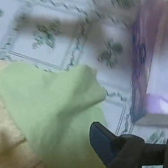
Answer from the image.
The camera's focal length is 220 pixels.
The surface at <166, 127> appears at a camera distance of 24.8 cm.
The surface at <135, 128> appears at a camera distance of 24.7 cm.
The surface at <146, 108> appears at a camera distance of 19.5 cm.
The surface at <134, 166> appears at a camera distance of 7.5 cm.
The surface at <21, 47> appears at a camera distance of 27.3 cm.
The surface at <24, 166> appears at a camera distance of 19.1 cm.
